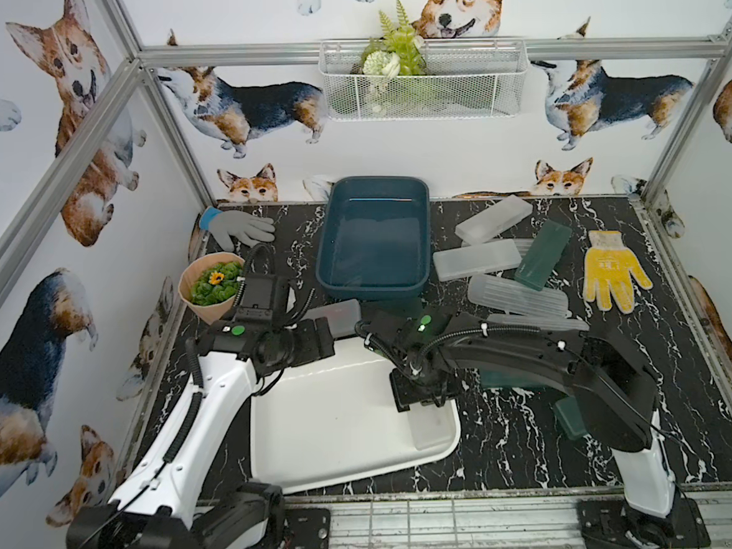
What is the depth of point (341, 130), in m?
1.131
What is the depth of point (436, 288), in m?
1.066
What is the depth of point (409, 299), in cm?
101.9
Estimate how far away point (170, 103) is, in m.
1.040
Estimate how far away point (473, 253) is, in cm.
108.5
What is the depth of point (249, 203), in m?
1.277
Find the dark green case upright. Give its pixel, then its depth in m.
(545, 258), 1.078 m
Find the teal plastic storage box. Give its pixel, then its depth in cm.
(374, 236), 115.9 cm
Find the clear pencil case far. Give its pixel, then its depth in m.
(480, 225), 1.139 m
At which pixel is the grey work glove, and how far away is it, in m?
(228, 226), 1.185 m
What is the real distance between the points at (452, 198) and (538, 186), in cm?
23.6
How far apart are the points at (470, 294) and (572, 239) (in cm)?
31.6
